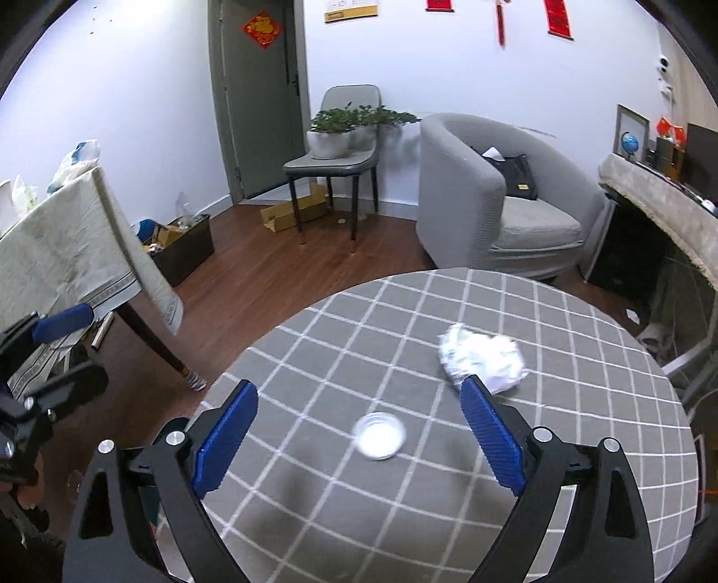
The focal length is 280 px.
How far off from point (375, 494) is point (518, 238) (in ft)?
2.862

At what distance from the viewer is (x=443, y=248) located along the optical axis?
95.6 centimetres

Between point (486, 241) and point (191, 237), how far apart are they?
1392 millimetres

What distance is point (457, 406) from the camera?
180 millimetres

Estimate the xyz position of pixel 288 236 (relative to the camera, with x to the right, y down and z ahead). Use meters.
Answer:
(-0.405, -0.384, 1.537)

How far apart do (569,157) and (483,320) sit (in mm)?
1466

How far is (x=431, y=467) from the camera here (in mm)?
147

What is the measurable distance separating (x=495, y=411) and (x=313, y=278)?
115.3 cm

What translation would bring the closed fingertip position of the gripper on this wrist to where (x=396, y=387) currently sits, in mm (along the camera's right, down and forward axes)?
(27, 26, 67)

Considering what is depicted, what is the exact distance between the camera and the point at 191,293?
1.175 meters

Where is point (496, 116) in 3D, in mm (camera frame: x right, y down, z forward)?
(703, -950, 1036)

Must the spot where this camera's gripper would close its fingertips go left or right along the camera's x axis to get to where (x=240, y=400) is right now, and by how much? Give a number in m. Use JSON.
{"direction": "left", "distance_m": 0.047}

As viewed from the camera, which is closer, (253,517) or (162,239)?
(253,517)

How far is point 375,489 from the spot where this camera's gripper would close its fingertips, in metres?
0.078

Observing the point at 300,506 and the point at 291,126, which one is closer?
the point at 300,506

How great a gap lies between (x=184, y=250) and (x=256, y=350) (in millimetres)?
1341

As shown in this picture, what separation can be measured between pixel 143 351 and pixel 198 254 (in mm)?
658

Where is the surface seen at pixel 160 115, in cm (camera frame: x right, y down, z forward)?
(-133.0, -125.4, 115.8)

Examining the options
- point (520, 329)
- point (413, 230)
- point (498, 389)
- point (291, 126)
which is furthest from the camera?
point (291, 126)

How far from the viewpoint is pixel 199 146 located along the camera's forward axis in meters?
1.588

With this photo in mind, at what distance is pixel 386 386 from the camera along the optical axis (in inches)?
7.76

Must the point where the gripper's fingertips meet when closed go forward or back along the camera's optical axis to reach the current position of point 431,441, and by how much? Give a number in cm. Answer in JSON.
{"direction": "forward", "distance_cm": 3.2}

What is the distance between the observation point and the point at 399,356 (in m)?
0.217

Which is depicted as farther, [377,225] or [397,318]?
[377,225]

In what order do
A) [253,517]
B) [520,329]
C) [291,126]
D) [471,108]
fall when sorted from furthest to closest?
1. [291,126]
2. [471,108]
3. [520,329]
4. [253,517]

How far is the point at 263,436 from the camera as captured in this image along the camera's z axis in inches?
6.58

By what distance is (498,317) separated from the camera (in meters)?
0.242
